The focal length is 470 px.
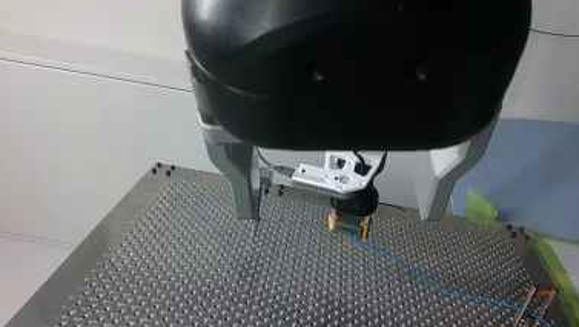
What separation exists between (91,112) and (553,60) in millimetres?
1480

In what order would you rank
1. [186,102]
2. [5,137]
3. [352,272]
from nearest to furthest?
1. [352,272]
2. [186,102]
3. [5,137]

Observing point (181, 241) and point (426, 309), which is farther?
point (181, 241)

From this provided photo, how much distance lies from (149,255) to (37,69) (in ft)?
3.319

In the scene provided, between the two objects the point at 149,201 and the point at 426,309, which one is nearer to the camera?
the point at 426,309

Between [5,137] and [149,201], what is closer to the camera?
[149,201]

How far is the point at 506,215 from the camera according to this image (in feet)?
3.503

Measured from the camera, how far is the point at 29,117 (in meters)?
1.553

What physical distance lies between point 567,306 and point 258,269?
1.727 feet

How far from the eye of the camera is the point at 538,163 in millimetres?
1225

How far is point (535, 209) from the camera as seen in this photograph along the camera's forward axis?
1.084 m

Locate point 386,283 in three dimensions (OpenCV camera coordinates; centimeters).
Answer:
(16.0, 19.9, 76.1)

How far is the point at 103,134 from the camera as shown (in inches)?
60.99

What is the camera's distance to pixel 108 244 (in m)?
0.758

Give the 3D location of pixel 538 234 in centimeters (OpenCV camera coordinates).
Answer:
(54.2, 15.4, 99.7)

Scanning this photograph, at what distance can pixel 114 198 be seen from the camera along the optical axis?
165.7 cm

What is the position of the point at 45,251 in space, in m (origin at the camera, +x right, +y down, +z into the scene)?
(-0.913, 0.329, 1.771)

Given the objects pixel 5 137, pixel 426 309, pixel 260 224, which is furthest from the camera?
pixel 5 137

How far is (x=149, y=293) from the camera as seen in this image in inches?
26.27

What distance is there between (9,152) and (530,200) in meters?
1.618

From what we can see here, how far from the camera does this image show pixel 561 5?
1414 millimetres

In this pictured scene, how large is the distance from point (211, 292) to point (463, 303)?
0.401m

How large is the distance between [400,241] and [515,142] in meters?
0.637
